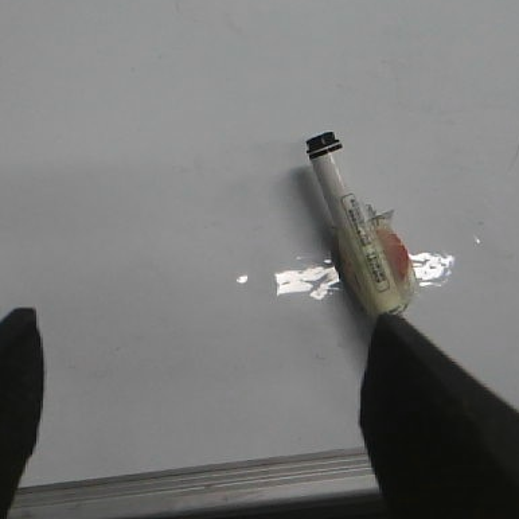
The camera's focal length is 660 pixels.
Question: In which lateral direction, left or right, does the white marker sit relative to the gripper?
Answer: right

Question: By how much should the gripper move forward to bring its tips level with the white marker (cm)?
Answer: about 15.8 cm

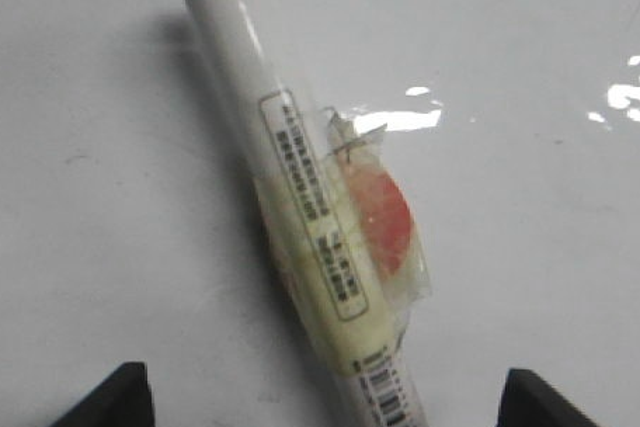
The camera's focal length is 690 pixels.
Question: By how much should the gripper move forward to bring its tips level with the white marker (cm)?
Answer: about 1.9 cm

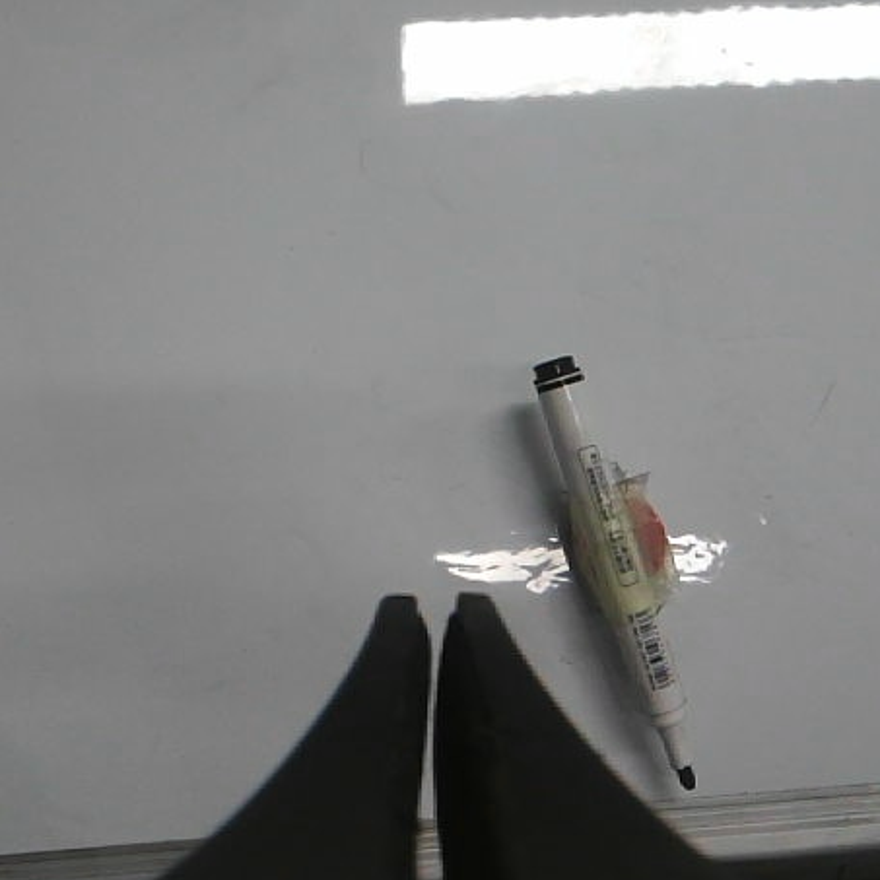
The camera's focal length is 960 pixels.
Question: By how much should the gripper move forward to bring its tips level with the white marker (cm)?
Answer: about 15.9 cm

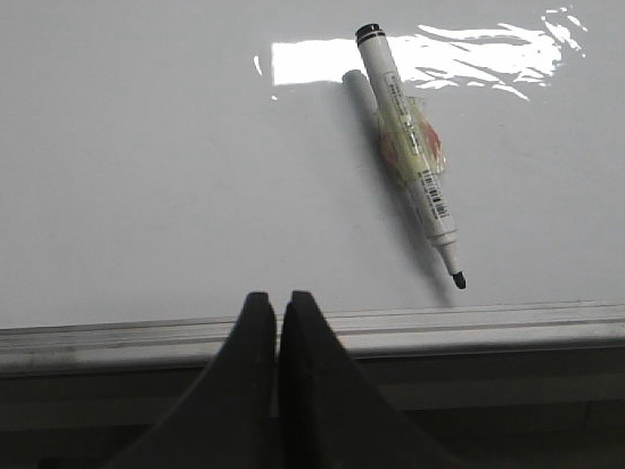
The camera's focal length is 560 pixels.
Question: By how much should the gripper move forward to bring its tips level with the white marker (cm)?
Answer: about 15.7 cm

